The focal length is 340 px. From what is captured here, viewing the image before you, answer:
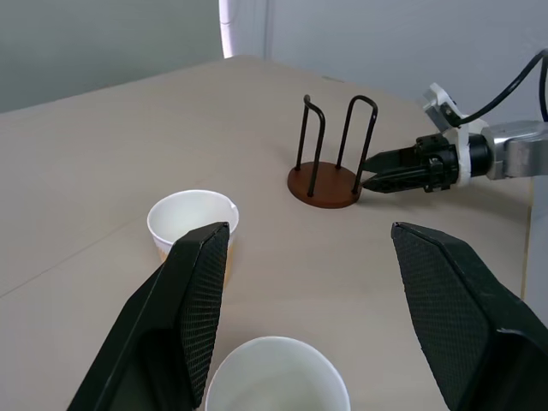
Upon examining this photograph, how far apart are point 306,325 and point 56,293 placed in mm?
214

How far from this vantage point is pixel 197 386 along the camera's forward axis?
0.071 meters

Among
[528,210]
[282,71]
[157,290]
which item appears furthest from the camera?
[282,71]

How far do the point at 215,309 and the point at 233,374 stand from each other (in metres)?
0.119

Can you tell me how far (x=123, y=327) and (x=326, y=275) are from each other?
11.25 inches

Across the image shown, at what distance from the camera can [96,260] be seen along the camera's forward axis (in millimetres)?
318

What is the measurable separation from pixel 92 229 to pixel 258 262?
0.178m

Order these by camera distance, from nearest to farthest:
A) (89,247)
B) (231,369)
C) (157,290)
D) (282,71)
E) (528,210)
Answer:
1. (157,290)
2. (231,369)
3. (89,247)
4. (528,210)
5. (282,71)

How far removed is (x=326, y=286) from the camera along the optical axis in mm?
321

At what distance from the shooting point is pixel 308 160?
503mm

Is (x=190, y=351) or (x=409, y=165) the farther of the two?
(x=409, y=165)

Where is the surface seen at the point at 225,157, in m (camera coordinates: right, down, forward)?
(-0.071, -0.074, 0.495)

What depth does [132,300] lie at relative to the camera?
0.218 ft

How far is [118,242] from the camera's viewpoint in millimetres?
339

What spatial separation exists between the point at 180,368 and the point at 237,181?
1.286 ft

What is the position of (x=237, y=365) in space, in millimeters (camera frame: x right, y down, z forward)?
(-20, 87, 186)

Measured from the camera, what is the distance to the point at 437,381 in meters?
0.076

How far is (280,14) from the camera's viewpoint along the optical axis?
969 mm

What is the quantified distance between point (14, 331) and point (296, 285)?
23.0cm

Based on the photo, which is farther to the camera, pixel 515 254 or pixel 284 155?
pixel 284 155

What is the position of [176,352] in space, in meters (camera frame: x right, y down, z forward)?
(-0.018, 0.027, 0.063)

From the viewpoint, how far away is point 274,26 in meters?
0.997

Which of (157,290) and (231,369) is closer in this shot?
(157,290)
